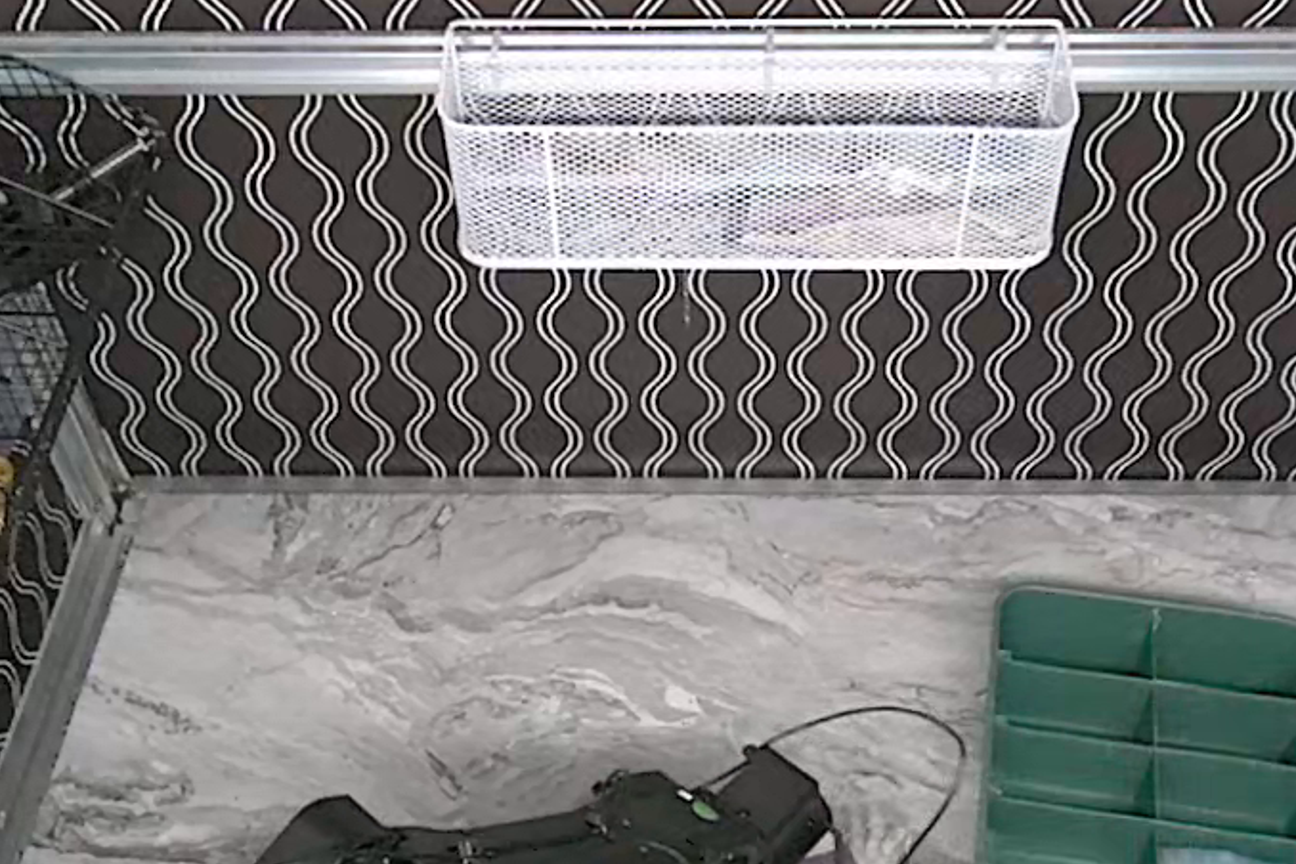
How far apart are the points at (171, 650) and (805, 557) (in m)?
0.52
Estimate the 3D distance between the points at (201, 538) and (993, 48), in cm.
73.2
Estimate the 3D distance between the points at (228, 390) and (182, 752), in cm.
32.5
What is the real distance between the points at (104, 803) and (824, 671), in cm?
54.4
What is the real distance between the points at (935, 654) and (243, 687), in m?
0.54
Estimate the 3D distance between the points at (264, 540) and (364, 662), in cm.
16.1
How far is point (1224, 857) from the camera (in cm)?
94.1
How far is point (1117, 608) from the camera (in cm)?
105.3
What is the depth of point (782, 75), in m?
0.94
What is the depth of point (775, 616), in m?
1.15
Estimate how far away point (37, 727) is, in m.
1.13
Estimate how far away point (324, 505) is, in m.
1.22
